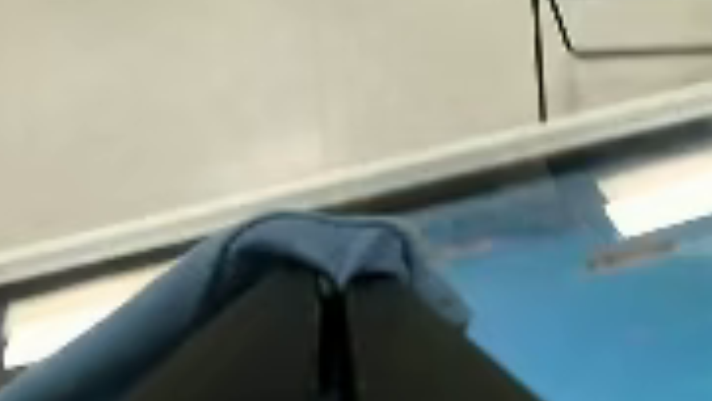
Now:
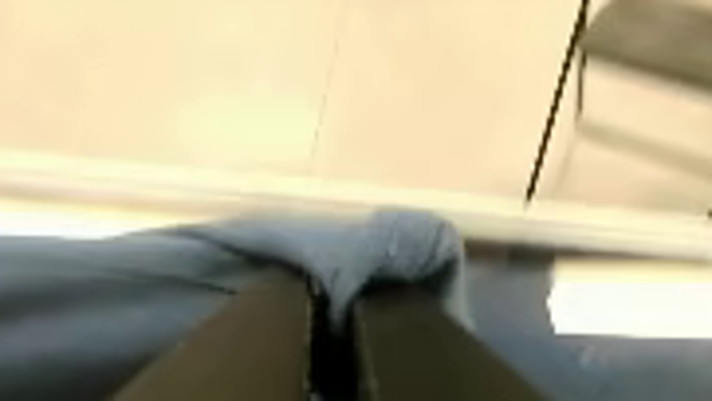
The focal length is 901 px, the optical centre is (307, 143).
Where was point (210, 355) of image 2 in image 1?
on the gripper
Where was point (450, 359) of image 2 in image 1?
on the gripper
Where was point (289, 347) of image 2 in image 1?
on the gripper
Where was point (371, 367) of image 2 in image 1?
on the gripper
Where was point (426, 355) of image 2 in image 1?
on the gripper
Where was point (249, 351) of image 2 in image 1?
on the gripper
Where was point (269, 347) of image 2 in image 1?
on the gripper
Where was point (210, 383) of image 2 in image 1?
on the gripper
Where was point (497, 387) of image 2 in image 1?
on the gripper
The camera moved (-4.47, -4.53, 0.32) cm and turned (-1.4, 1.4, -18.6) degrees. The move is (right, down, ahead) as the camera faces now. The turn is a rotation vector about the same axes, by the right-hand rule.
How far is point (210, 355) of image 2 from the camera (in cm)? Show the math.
In image 1: it moves with the camera, so can't triangulate
Estimated depth ≈ 11.4 cm
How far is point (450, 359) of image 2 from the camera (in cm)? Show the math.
In image 1: it moves with the camera, so can't triangulate
Estimated depth ≈ 11.4 cm
